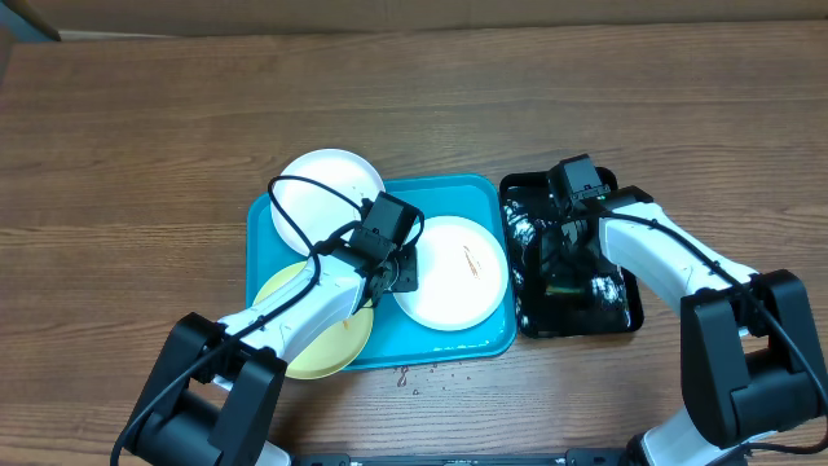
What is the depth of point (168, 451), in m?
0.445
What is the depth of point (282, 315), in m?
0.512
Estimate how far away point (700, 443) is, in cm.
54.9
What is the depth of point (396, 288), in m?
0.815
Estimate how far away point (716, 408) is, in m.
0.464
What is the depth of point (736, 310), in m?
0.489
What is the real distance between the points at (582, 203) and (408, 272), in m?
0.261
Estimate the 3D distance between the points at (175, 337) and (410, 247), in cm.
40.9
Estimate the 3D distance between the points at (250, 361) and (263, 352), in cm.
1.5
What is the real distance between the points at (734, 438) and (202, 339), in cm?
41.9
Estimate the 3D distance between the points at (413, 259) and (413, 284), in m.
0.034
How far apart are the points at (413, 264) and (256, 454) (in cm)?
37.9
